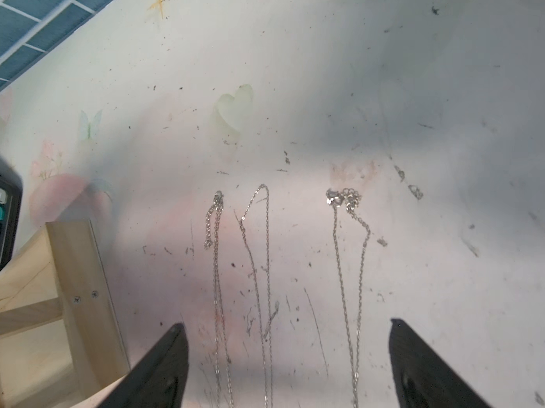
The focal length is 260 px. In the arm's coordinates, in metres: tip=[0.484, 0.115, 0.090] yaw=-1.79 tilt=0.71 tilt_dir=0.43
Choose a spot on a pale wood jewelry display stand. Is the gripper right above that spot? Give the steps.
Pale wood jewelry display stand: at (34, 345)
Where the gripper would land: (339, 280)
Offset right in the picture ≈ -0.385 m
Offset up in the picture ≈ -0.122 m
Picture right, in the arm's axes = (cos(yaw), sin(yaw)) = (cos(-1.79), sin(-1.79)) = (-0.217, -0.976)
Picture up, in the arm's axes = (-sin(yaw), cos(yaw)) = (0.976, -0.217)
Move = offset right × picture right + offset up × picture up = -0.385 × (-0.217, -0.976) + (-0.122) × (0.976, -0.217) = (-0.036, 0.402) m
New position = tip + move = (0.484, 0.115) + (-0.036, 0.402) = (0.448, 0.517) m
Length of the move = √((-0.036)² + 0.402²) = 0.404 m
Lined up (within 0.02 m)? 0.404 ≥ 0.02, so no
